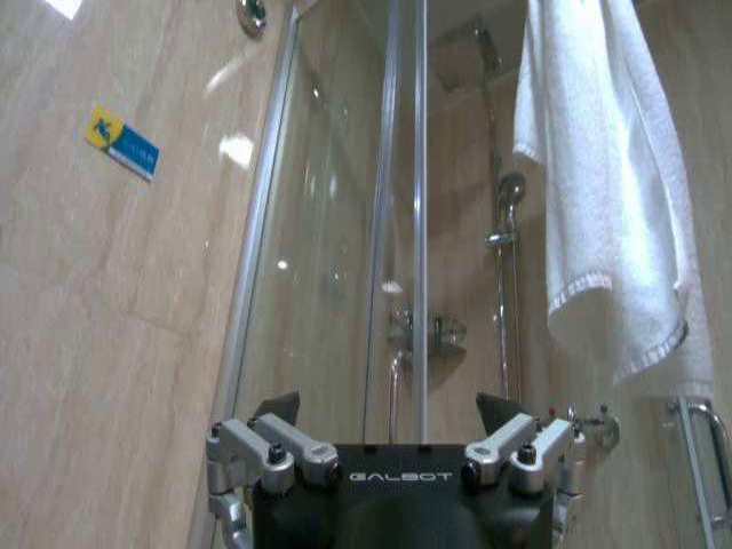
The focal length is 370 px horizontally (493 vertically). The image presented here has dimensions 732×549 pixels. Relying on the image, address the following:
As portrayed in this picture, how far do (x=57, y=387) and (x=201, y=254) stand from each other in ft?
1.023

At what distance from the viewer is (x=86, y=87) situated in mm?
670

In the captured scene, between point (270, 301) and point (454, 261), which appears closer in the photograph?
point (270, 301)

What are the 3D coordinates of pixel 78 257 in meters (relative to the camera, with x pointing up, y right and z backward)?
(0.026, -0.489, -0.621)

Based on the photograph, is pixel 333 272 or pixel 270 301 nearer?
pixel 333 272

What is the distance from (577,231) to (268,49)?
3.026 feet

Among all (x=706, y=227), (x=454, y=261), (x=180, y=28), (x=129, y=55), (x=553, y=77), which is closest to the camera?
(x=553, y=77)

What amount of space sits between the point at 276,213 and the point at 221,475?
0.818 metres

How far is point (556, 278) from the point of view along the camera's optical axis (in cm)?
51.4

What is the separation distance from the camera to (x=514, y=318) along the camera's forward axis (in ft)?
4.452

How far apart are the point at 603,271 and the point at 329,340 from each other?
43.5cm

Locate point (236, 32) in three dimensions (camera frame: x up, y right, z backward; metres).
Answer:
(0.488, -0.349, -0.978)

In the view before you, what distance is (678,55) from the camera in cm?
127.8

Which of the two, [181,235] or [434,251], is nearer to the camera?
[181,235]

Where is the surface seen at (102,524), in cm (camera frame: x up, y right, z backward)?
(-30.0, -43.2, -59.7)

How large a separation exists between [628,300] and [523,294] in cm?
91.9

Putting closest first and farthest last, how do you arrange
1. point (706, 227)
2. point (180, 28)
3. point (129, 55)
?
point (129, 55) → point (180, 28) → point (706, 227)

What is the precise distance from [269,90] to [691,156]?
4.301ft

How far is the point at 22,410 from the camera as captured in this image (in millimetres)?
540

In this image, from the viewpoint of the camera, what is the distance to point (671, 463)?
93.6 cm

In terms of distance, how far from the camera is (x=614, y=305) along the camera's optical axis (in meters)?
0.486

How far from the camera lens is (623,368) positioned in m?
0.480

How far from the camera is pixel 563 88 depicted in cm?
58.8
